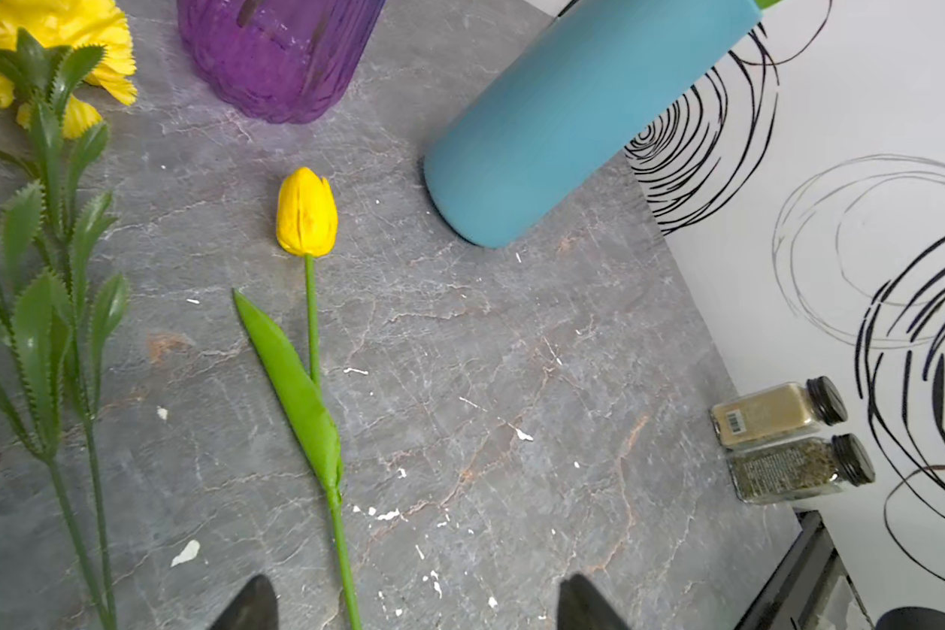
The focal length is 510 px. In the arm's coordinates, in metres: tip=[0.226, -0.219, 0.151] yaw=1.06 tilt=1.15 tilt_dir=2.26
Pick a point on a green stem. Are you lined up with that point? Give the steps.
Green stem: at (332, 495)
Where the gripper would land if lowered straight down: (184, 615)
Error right in the picture: about 0.054 m
Error up in the picture: about 0.046 m
Picture right, in the arm's axes = (cos(yaw), sin(yaw)) = (cos(1.06), sin(1.06)) = (0.489, 0.872)
Picture up, in the arm's axes = (-sin(yaw), cos(yaw)) = (-0.872, 0.489)
Move = error right * picture right + error up * picture up = 0.054 * (0.489, 0.872) + 0.046 * (-0.872, 0.489) = (-0.014, 0.070) m
Goal = tip + move = (0.226, -0.219) + (-0.014, 0.070) = (0.212, -0.149) m
Length of the move = sqrt((-0.014)^2 + 0.070^2) = 0.071 m
Lined up (within 0.02 m)? 0.071 >= 0.02, so no
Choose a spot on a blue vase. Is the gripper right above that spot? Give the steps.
Blue vase: at (668, 13)
Where the gripper would land if lowered straight down: (184, 615)
Error right in the picture: about 0.131 m
Error up in the picture: about 0.255 m
Picture right, in the arm's axes = (cos(yaw), sin(yaw)) = (cos(1.06), sin(1.06)) = (0.489, 0.872)
Picture up, in the arm's axes = (-sin(yaw), cos(yaw)) = (-0.872, 0.489)
Move = error right * picture right + error up * picture up = 0.131 * (0.489, 0.872) + 0.255 * (-0.872, 0.489) = (-0.158, 0.239) m
Goal = tip + move = (0.226, -0.219) + (-0.158, 0.239) = (0.068, 0.020) m
Length of the move = sqrt((-0.158)^2 + 0.239^2) = 0.287 m
Lined up (within 0.02 m)? 0.287 >= 0.02, so no
